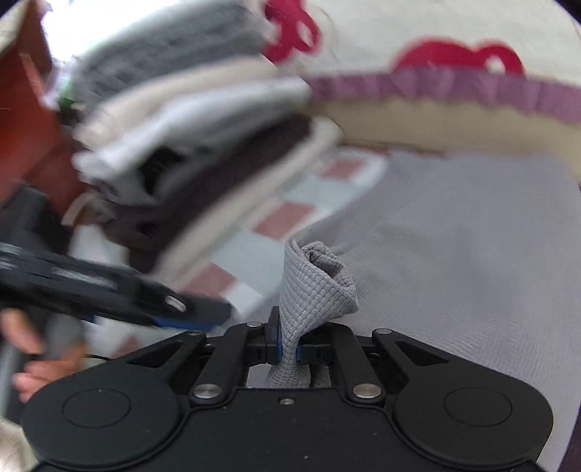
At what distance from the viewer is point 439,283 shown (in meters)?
0.159

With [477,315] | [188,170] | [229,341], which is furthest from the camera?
[188,170]

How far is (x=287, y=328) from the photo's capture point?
9.6 centimetres

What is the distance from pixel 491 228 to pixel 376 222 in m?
0.104

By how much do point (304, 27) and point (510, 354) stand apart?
0.484m

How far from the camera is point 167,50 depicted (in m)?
0.215

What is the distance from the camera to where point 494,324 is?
0.424ft

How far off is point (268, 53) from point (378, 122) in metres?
0.249

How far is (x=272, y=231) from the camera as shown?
32.3 centimetres

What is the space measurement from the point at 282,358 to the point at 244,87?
1.055 ft

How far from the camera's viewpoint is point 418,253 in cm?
18.4

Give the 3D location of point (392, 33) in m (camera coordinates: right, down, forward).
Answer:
(0.137, -0.288, 0.248)

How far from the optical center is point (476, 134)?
26.9 cm

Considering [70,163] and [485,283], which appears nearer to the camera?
[485,283]

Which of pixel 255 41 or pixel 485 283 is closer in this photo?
pixel 485 283

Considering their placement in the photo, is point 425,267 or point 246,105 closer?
point 425,267

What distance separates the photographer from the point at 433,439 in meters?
0.039

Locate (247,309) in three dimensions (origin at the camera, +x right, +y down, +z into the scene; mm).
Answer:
(-34, 48, 234)

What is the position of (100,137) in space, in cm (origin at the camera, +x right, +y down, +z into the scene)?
(-18.7, -11.8, 20.6)

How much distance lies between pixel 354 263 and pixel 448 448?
17.5 centimetres

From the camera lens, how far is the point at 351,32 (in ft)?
0.929

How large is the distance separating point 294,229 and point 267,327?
0.216 meters

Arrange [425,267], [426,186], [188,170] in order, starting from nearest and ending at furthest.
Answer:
1. [425,267]
2. [426,186]
3. [188,170]
